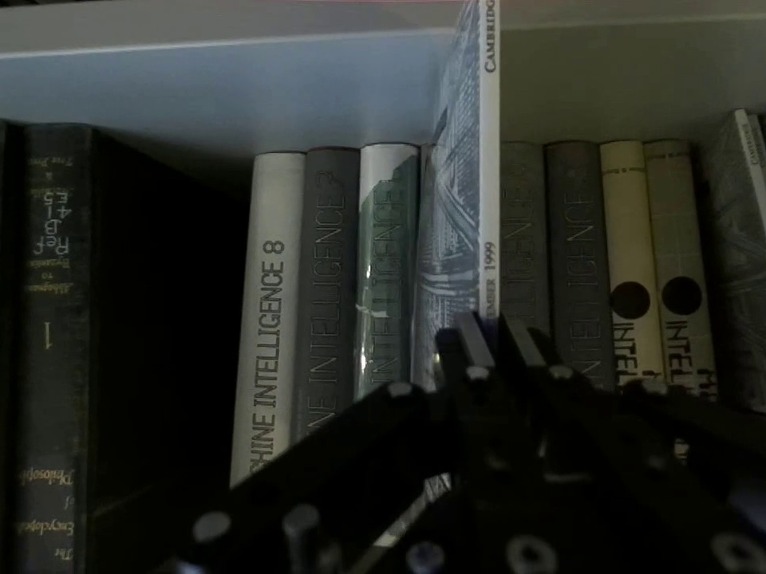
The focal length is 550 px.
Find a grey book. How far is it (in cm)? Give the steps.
Location: (579, 265)
Opposite edges: (550, 268), (607, 264)
Size in pixels = sqrt((607 - 550)^2 + (268 - 264)^2) = 57 px
Real size: about 3.6 cm
Depth = focal length * real size / size in pixels = 550 * 3.6 / 57 = 34.7 cm
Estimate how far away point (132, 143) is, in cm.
35.6
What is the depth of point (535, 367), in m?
0.129
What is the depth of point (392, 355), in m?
0.346
